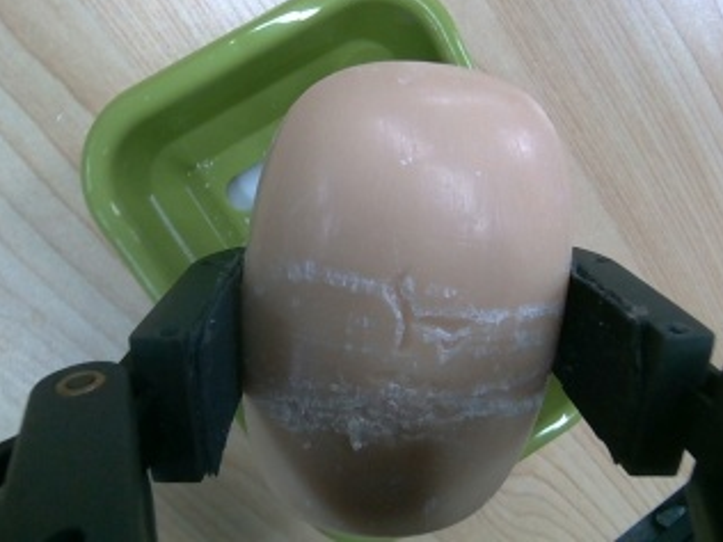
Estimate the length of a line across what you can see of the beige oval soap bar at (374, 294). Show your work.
Physical span ≈ 5.4 cm
Edges: (244, 270), (557, 328)
Span in pixels = √((557 - 244)² + (328 - 270)²) = 318 px
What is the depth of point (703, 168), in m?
0.17
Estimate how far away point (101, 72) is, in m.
0.14
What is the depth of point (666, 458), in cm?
7.2
